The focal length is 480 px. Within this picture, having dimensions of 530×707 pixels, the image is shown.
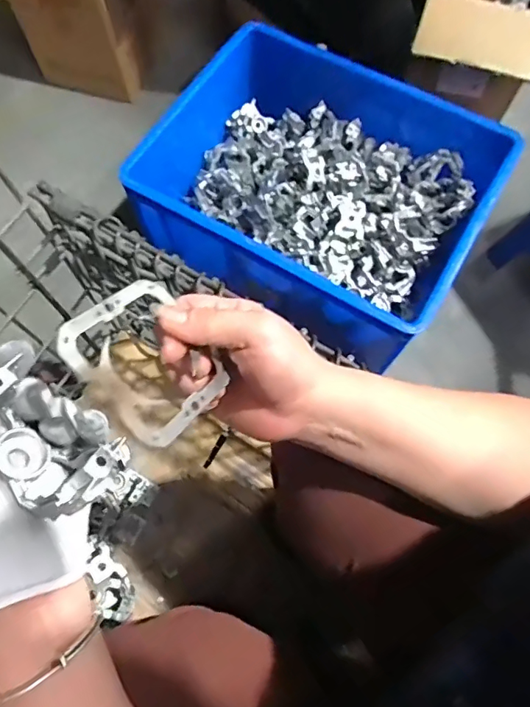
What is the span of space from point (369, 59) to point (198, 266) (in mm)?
535

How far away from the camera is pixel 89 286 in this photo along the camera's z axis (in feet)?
2.227

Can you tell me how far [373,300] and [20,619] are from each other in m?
0.602

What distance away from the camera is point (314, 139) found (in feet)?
2.894

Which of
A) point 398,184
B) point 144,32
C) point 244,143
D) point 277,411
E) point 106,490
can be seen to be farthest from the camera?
point 144,32

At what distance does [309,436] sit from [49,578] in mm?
164

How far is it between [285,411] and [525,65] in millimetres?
936

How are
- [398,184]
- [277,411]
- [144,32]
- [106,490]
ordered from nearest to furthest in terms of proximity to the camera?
[277,411], [106,490], [398,184], [144,32]

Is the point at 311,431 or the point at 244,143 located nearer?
the point at 311,431

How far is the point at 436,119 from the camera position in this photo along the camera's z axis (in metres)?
0.851

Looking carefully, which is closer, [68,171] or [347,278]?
[347,278]

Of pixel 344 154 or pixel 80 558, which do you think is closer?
pixel 80 558

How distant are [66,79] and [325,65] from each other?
0.669 m

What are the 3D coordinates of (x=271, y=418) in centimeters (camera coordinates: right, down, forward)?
(0.4, 3.8, 28.1)

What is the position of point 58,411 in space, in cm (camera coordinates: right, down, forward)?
(-12.4, 3.5, 29.0)

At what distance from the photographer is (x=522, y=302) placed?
0.960 metres

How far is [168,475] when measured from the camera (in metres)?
0.744

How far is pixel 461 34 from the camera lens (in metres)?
0.979

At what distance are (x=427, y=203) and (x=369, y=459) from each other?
636 mm

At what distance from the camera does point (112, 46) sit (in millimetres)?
1027

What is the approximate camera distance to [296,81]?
875mm

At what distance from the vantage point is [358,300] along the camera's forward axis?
2.214 ft

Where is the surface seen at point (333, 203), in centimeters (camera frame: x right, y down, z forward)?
(11.8, -26.0, 83.9)
